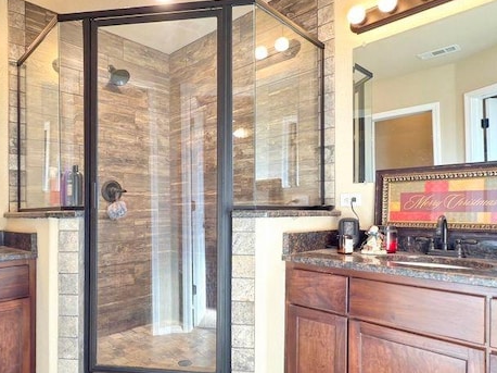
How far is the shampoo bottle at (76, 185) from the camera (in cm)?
205.7
